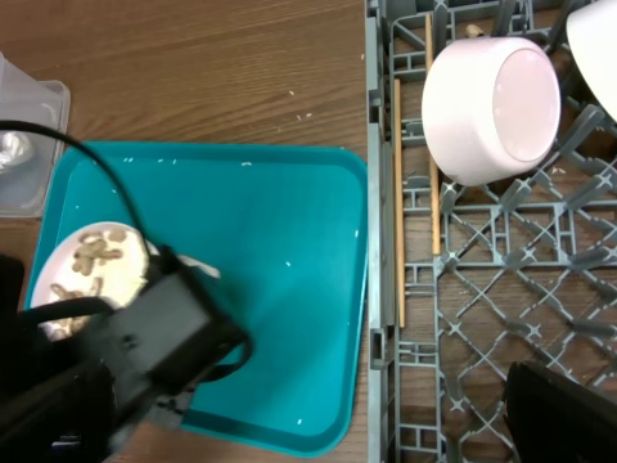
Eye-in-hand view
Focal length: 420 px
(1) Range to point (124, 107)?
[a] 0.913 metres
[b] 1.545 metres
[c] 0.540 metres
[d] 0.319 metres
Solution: c
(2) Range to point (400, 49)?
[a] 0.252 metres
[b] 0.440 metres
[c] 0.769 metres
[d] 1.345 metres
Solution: b
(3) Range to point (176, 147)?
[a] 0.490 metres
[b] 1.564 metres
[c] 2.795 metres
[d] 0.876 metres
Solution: a
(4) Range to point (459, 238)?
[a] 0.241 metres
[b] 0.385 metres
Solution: b
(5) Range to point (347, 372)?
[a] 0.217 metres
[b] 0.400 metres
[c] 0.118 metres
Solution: b
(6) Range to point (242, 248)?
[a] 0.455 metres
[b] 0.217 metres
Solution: a
